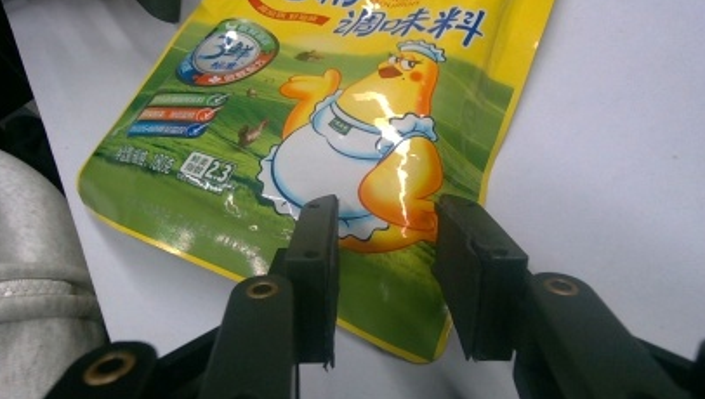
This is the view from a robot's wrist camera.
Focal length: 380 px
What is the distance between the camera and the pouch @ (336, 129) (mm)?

119mm

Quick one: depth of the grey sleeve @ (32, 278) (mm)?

161mm

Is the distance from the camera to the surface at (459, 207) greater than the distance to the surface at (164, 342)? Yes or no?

no

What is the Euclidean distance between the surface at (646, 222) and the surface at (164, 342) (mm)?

154mm

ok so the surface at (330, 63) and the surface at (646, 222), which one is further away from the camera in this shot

the surface at (330, 63)

